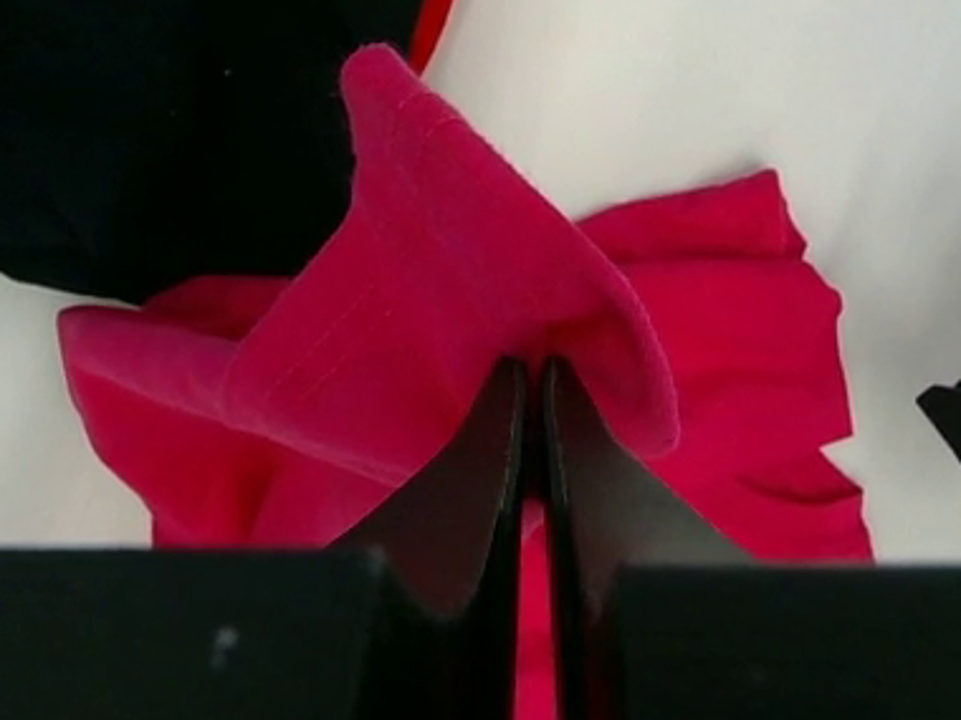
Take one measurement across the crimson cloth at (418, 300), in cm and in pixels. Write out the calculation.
True size ≈ 32.8 cm
Edge pixels: (166, 294), (838, 310)
Size in the image = sqrt((838 - 166)^2 + (310 - 294)^2) = 672 px
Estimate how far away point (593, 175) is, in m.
0.515
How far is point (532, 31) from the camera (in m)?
0.512
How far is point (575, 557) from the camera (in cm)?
7.9
